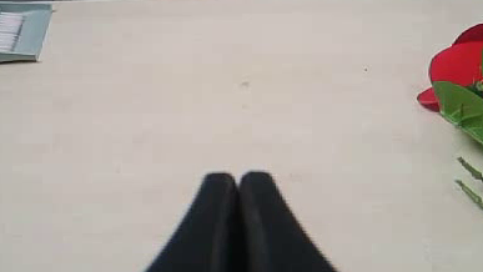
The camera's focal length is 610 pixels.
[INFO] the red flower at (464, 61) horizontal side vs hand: right
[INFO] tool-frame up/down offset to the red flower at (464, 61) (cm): down 9.5
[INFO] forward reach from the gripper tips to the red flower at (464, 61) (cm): 33.2
